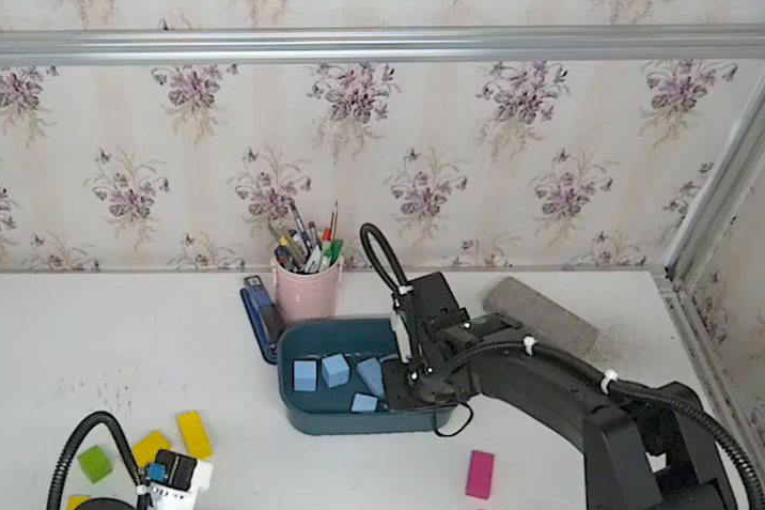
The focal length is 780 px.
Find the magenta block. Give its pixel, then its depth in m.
(480, 467), 0.999 m
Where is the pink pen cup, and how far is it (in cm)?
(298, 297), 113.2 cm
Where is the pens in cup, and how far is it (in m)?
(305, 251), 1.125 m
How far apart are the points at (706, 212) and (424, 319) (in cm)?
61.9
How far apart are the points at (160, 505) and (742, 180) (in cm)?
94.1
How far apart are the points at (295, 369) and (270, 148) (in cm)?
31.8
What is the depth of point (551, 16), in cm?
97.9
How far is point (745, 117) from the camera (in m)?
1.07
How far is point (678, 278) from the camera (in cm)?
126.6
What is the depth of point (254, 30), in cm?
97.8
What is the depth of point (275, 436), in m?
1.03
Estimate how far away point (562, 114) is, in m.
1.08
